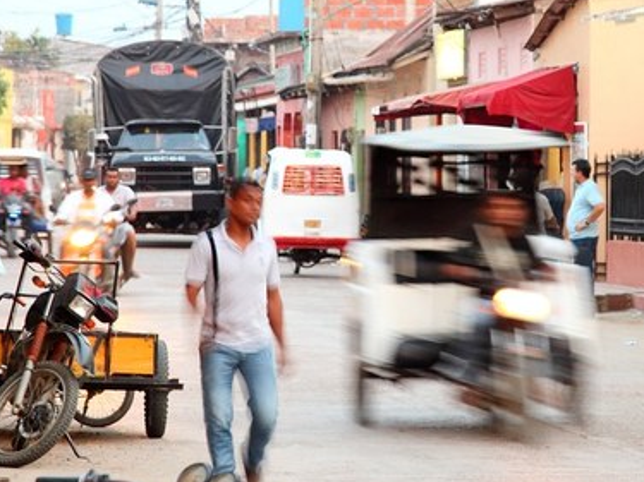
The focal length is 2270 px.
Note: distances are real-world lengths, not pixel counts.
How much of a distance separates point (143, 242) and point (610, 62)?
1600cm

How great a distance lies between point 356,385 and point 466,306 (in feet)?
3.41

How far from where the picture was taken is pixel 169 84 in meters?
50.2

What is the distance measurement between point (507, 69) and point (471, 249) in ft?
105

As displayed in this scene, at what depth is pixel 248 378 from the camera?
1164 cm

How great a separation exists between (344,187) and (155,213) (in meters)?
9.69

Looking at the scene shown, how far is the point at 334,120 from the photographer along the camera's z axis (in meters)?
70.9

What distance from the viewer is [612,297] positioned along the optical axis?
30.6 m

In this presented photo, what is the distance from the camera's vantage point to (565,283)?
15766 mm

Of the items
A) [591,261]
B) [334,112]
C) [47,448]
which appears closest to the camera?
[47,448]

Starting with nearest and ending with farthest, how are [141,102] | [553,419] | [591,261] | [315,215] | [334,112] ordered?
[553,419]
[591,261]
[315,215]
[141,102]
[334,112]

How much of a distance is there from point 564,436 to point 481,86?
26036 millimetres

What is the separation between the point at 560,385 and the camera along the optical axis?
52.6ft

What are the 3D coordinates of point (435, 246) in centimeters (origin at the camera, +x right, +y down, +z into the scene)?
(81, 4, 1621)

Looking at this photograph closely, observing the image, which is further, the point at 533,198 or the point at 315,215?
the point at 315,215

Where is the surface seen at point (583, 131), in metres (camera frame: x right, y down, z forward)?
(4.57, -1.92, 39.61)

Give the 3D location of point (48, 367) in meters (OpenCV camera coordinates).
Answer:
(-1.62, 0.75, 13.57)

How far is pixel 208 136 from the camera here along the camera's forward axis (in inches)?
1964

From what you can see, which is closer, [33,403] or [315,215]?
[33,403]

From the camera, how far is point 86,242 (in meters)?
27.4

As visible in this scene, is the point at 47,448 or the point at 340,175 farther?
the point at 340,175

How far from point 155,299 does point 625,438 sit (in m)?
15.7

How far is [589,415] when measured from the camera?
54.2ft
